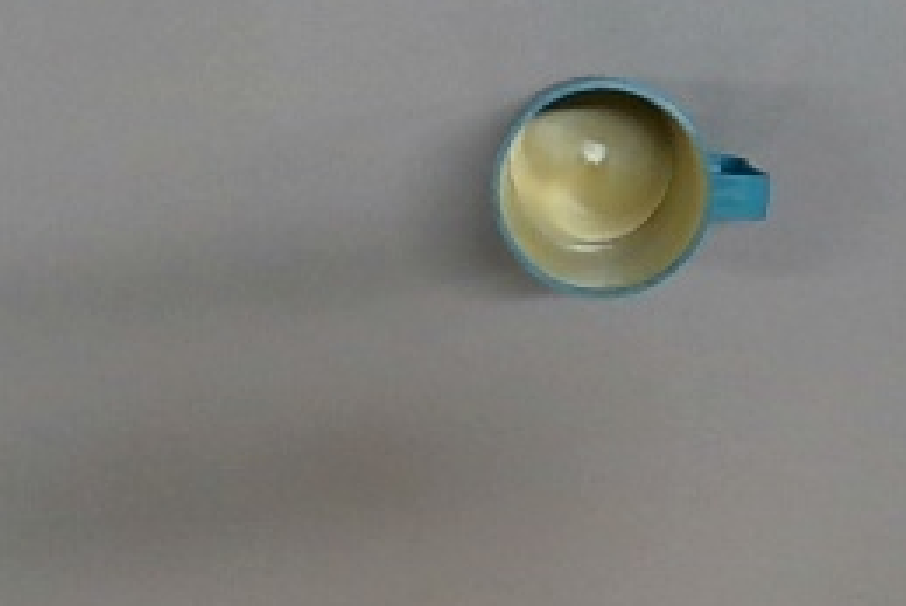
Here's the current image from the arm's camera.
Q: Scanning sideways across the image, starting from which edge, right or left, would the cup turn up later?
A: left
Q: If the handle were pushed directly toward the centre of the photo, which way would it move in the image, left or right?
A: left
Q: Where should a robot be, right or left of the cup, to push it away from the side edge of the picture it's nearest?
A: right
